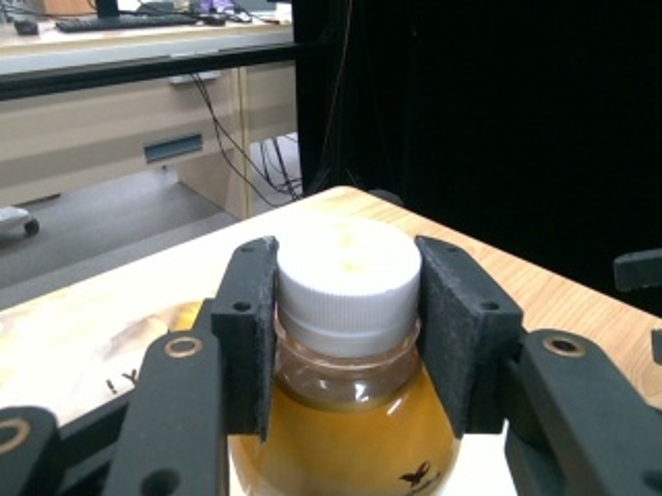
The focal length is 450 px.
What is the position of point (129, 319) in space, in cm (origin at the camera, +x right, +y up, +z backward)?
(-15.9, -5.6, -34.2)

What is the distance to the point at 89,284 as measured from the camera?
18.87 inches

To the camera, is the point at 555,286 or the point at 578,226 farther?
the point at 578,226

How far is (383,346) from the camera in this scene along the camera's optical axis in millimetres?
81

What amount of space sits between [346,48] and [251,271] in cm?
144.1

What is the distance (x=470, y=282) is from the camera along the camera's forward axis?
8.1cm

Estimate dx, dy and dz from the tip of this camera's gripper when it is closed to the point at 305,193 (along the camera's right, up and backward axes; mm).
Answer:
(-99, 210, -1541)

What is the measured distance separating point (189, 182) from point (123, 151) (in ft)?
2.32

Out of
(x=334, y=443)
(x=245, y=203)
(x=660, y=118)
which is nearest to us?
(x=334, y=443)

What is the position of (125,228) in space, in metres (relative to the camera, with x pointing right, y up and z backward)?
(-0.835, 0.080, -1.761)

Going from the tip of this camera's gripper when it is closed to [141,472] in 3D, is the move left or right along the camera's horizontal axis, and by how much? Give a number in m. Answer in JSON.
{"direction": "left", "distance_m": 0.021}

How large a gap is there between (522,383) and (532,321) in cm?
43.4

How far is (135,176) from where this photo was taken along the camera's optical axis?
2192mm

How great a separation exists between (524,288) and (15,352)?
1.572 feet

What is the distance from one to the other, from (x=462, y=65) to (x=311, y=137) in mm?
524

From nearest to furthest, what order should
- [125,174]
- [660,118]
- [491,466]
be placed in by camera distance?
[491,466] < [660,118] < [125,174]

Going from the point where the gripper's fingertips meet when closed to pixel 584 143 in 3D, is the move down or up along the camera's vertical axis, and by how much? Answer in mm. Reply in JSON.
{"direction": "up", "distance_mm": 283}

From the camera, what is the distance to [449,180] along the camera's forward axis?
157.7cm

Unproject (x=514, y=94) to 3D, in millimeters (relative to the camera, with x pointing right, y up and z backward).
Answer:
(521, 441, -1321)

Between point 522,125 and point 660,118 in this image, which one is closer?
point 660,118

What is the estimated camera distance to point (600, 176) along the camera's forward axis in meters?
1.22

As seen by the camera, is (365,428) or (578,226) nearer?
(365,428)

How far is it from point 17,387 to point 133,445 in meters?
0.29

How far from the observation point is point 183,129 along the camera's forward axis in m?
1.50

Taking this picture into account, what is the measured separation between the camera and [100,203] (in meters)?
1.94

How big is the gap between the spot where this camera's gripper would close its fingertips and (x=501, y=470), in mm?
275

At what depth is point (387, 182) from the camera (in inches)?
70.26
